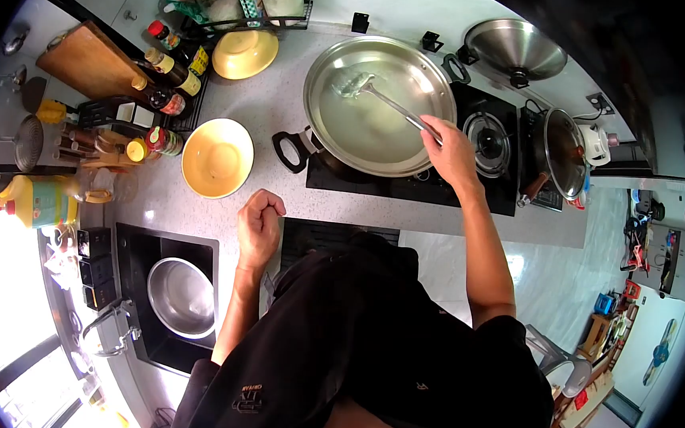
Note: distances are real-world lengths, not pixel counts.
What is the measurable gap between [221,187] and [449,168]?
22.59 inches

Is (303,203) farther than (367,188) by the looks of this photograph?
No

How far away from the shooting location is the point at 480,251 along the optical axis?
36.3 cm

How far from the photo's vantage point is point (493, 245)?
1.167 feet

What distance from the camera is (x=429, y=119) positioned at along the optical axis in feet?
1.38

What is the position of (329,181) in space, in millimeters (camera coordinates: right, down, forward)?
(-43, -109, 822)

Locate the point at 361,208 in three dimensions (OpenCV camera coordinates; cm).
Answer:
(5.3, -1.6, 67.4)

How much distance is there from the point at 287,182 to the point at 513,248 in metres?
1.96

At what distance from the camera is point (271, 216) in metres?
0.38

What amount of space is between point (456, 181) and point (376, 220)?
0.33m

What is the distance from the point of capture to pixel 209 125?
580mm

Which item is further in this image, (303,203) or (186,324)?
(186,324)

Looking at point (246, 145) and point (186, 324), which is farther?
point (186, 324)

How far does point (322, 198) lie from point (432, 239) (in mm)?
1139

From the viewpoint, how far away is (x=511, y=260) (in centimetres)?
341.3

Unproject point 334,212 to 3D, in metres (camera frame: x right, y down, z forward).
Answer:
(-0.021, -0.004, 0.668)

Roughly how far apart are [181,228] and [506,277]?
817mm

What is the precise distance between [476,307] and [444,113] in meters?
0.46

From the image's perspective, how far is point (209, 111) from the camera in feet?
2.00

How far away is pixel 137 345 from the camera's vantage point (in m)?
0.64

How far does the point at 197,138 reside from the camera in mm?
560
